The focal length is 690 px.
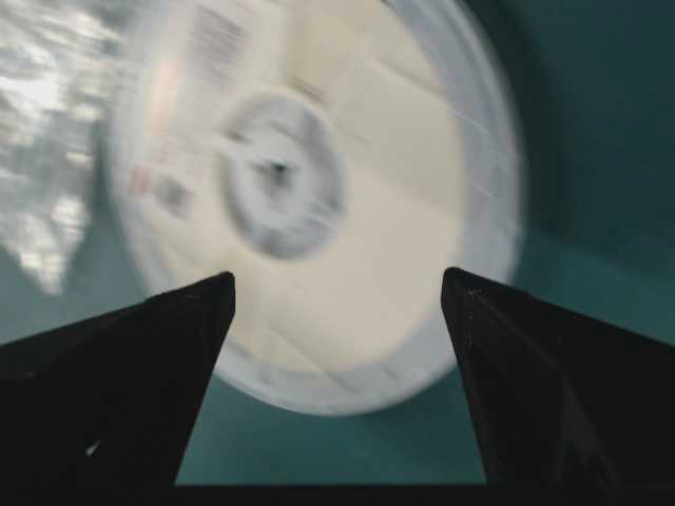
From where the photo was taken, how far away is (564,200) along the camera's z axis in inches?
7.74

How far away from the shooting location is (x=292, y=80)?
0.231m

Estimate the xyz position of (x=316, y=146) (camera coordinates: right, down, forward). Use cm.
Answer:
(-0.6, -4.0, 23.2)

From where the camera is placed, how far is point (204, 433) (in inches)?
11.98

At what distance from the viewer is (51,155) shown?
1.038 ft

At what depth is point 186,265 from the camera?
278 millimetres

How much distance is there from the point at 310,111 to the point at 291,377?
99mm

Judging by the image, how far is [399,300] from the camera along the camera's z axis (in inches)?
8.91

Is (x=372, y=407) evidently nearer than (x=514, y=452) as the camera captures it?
No

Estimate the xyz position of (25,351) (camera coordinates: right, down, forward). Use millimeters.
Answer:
(-45, 13, 101)

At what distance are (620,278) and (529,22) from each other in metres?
0.076

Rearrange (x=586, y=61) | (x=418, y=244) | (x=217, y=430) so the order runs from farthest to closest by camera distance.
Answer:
(x=217, y=430) > (x=418, y=244) > (x=586, y=61)

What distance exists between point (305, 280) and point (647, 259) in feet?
0.371

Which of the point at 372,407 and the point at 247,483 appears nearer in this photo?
the point at 372,407

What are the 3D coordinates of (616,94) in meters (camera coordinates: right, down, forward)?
(0.075, -0.045, 0.182)

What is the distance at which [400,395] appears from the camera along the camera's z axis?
229mm

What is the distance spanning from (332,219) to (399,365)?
2.13 inches

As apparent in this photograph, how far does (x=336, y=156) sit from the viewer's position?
228mm

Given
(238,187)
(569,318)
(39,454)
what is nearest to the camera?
(39,454)

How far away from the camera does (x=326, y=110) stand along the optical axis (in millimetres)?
226

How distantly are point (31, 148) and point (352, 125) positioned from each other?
17.9 centimetres

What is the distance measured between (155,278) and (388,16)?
147 millimetres

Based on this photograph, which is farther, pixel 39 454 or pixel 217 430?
pixel 217 430
